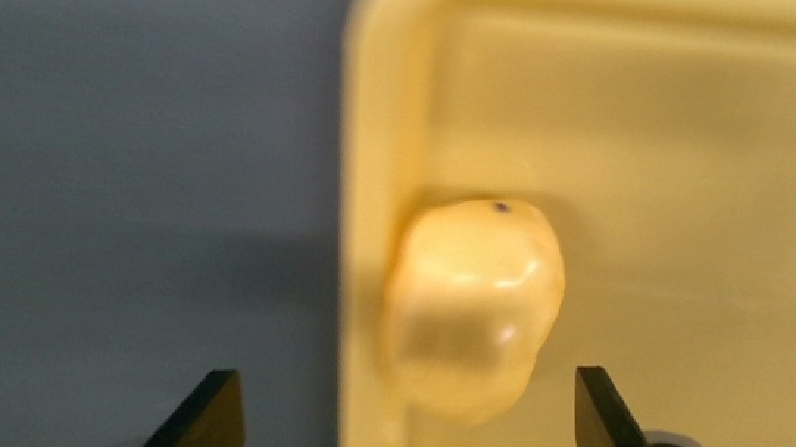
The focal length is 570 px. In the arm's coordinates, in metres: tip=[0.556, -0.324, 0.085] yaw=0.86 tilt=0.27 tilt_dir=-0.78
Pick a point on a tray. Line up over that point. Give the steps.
Tray: at (706, 127)
Spot straight below the gripper: (417, 334)
Offset right in the image ≈ 0.109 m
Offset up in the image ≈ 0.060 m
Image right, in the arm's axes = (cos(yaw), sin(yaw)) = (cos(0.86), sin(0.86)) = (0.652, 0.758)
Image up, in the arm's axes = (-sin(yaw), cos(yaw)) = (-0.758, 0.652)
Move = offset right · image right + offset up · image up = 0.109 · (0.652, 0.758) + 0.060 · (-0.758, 0.652) = (0.026, 0.122) m
Goal = tip + move = (0.556, -0.324) + (0.026, 0.122) = (0.582, -0.202) m
Length of the move = √(0.026² + 0.122²) = 0.125 m
Already lined up (within 0.02 m)? 0.125 ≥ 0.02, so no
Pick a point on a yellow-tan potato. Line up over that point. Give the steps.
Yellow-tan potato: at (477, 306)
Spot straight below the gripper: (417, 334)
Offset right in the image ≈ 0.020 m
Offset up in the image ≈ 0.011 m
Image right, in the arm's axes = (cos(yaw), sin(yaw)) = (cos(0.86), sin(0.86)) = (0.652, 0.758)
Image up, in the arm's axes = (-sin(yaw), cos(yaw)) = (-0.758, 0.652)
Move = offset right · image right + offset up · image up = 0.020 · (0.652, 0.758) + 0.011 · (-0.758, 0.652) = (0.005, 0.022) m
Goal = tip + move = (0.556, -0.324) + (0.005, 0.022) = (0.561, -0.302) m
Length of the move = √(0.005² + 0.022²) = 0.023 m
Already lined up (within 0.02 m)? 0.023 ≥ 0.02, so no
